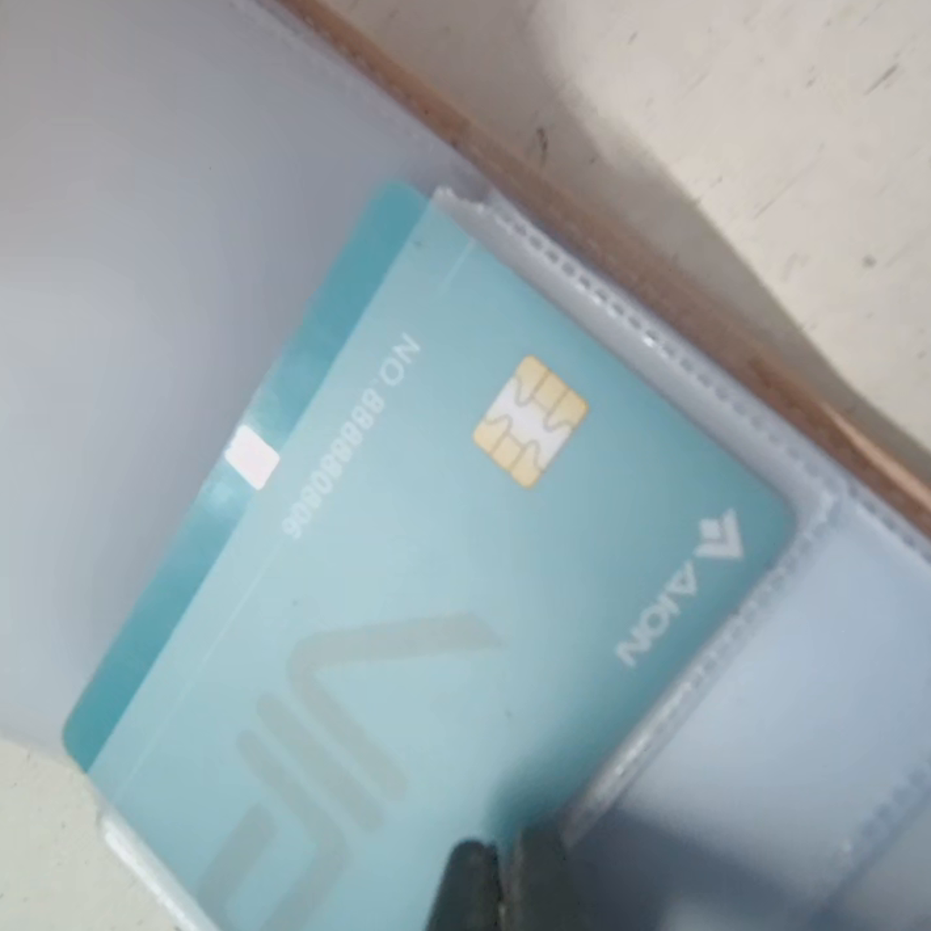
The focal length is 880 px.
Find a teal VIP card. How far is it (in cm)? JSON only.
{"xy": [470, 539], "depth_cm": 8.7}
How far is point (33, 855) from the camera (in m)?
0.151
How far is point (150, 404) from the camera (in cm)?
10.2
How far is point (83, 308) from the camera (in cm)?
9.8
